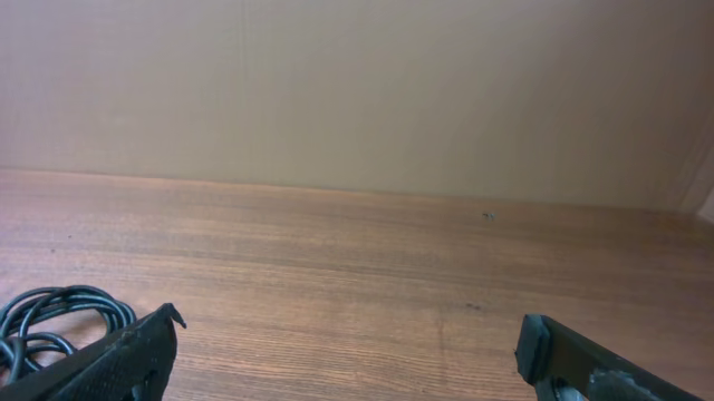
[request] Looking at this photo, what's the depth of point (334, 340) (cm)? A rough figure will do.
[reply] It's about 33 cm away.
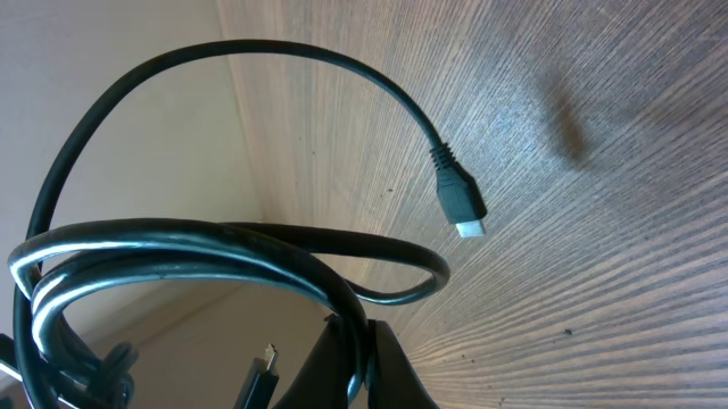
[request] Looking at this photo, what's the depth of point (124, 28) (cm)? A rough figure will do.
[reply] It's about 46 cm away.
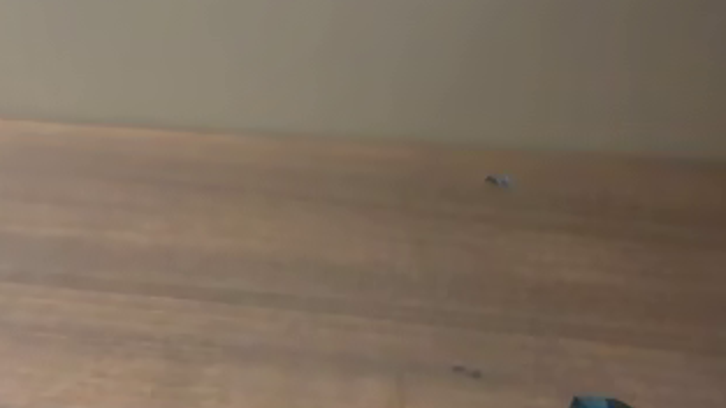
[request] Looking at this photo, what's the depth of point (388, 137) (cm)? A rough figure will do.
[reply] It's about 65 cm away.
